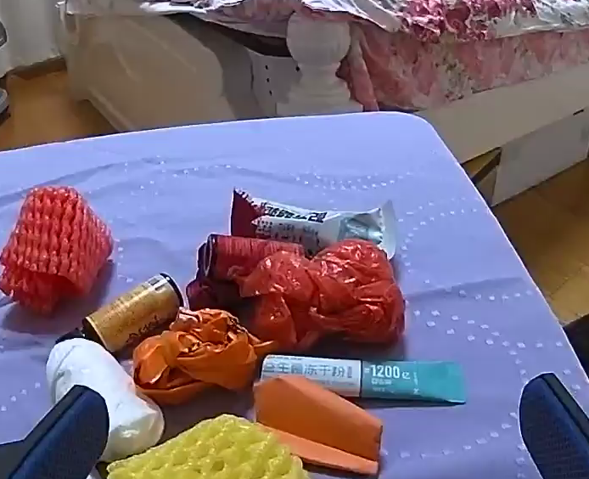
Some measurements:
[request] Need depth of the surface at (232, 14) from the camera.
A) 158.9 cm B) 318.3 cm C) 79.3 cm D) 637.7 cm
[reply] C
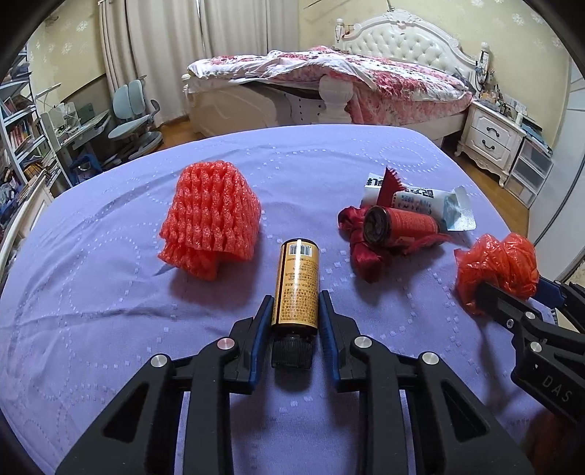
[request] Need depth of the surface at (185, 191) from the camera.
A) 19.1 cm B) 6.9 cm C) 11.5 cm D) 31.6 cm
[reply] C
